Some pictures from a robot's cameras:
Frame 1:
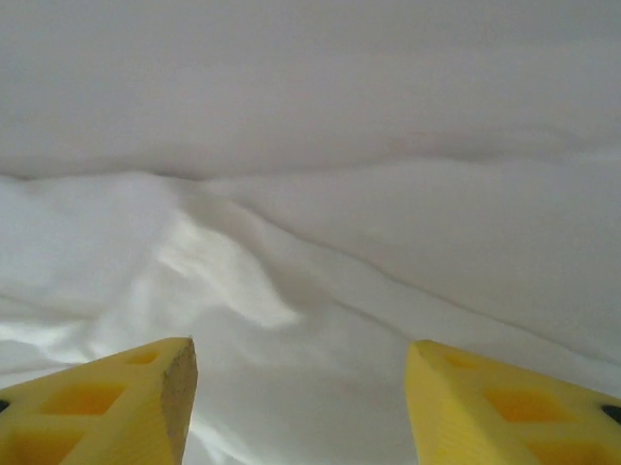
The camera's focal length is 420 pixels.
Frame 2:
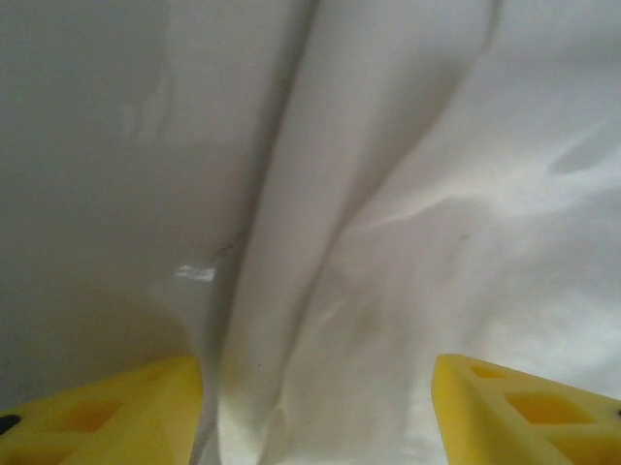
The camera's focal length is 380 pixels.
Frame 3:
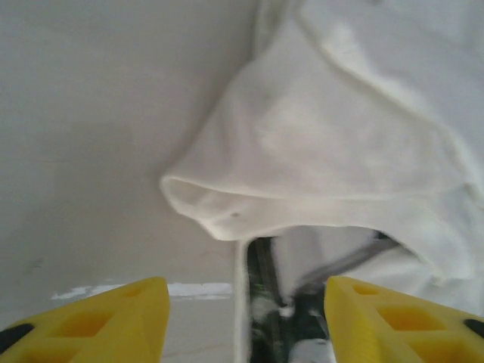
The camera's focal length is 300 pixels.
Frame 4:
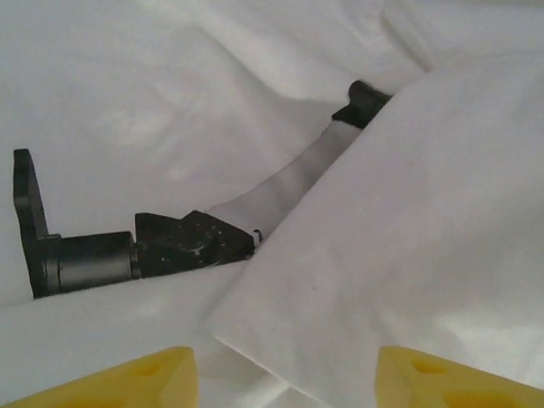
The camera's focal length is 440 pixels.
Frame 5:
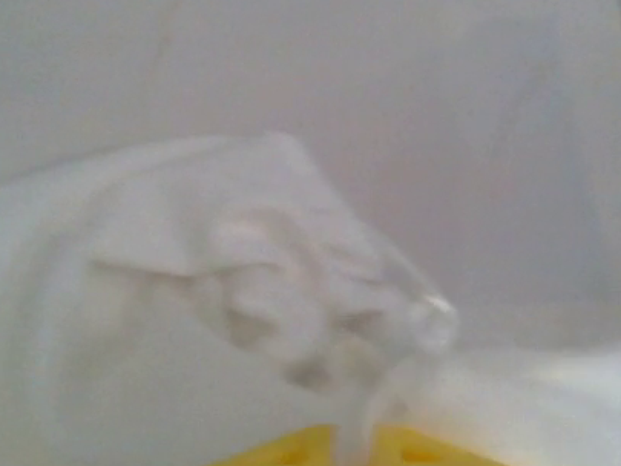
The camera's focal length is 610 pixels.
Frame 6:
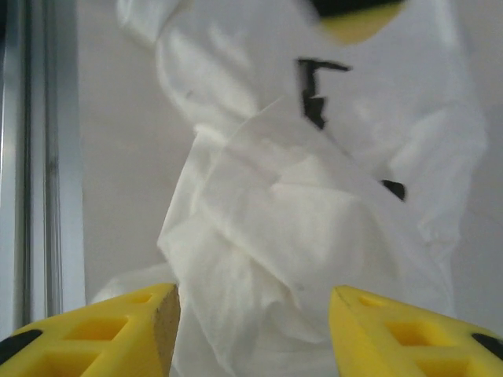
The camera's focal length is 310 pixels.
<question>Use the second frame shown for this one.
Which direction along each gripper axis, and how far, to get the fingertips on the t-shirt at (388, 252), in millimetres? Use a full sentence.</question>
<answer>My fingers reach the t-shirt at (388, 252) once I move 20 millimeters to the right, 19 millimeters up and 27 millimeters forward.</answer>
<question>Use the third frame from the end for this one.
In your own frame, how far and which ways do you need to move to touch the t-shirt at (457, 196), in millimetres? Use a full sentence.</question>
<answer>The end effector reaches the t-shirt at (457, 196) with its fingertips after moving 68 millimeters to the right, 1 millimeter up and 87 millimeters forward.</answer>
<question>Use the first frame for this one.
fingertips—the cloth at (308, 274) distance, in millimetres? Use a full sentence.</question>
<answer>Measured at the fingertips, my distance to the cloth at (308, 274) is 65 millimeters.</answer>
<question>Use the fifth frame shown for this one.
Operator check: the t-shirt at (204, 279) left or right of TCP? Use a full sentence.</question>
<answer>The t-shirt at (204, 279) is positioned to the gripper's left.</answer>
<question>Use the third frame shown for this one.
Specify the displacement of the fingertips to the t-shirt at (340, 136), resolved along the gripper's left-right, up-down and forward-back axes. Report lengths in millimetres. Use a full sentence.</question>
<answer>The TCP reaches the t-shirt at (340, 136) after a tool-frame translation of 37 millimeters to the right, 37 millimeters up and 43 millimeters forward.</answer>
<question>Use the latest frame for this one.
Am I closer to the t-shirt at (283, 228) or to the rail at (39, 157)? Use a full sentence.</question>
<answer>If you compare the t-shirt at (283, 228) and the rail at (39, 157), the one nearest the gripper jaws is the t-shirt.</answer>
